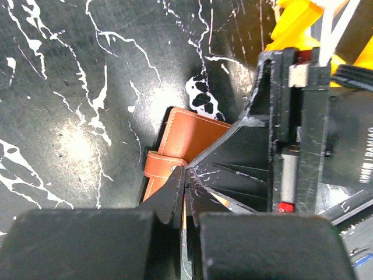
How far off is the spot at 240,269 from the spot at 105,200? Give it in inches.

7.6

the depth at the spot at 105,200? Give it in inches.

7.9

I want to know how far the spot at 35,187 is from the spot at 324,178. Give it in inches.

8.2

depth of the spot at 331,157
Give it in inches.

4.4

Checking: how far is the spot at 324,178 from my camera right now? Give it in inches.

4.7

